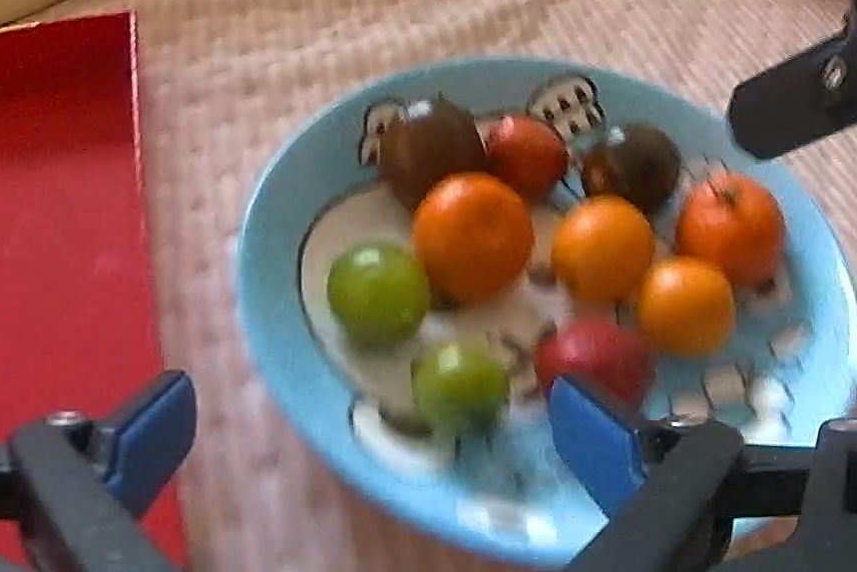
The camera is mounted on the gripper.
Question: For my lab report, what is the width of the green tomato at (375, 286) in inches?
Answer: About 1.2 in, judging by the image.

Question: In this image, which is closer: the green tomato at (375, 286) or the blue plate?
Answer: the blue plate

